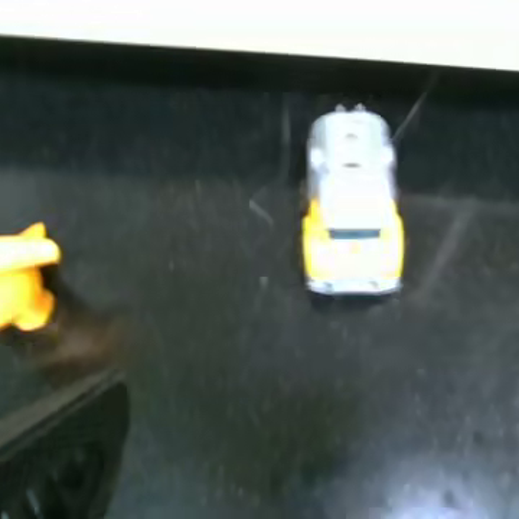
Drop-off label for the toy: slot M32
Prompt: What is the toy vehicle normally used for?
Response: Playing with

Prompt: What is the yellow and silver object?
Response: A toy truck

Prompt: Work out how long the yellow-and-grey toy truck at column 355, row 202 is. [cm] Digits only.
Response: 11.2

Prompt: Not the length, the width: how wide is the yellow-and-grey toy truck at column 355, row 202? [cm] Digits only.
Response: 5.2

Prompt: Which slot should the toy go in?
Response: M32

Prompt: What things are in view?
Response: A toy truck, an orange-yellow object, a black gripper part, a dark surface

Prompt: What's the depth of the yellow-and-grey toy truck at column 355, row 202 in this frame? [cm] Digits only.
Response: 25.9

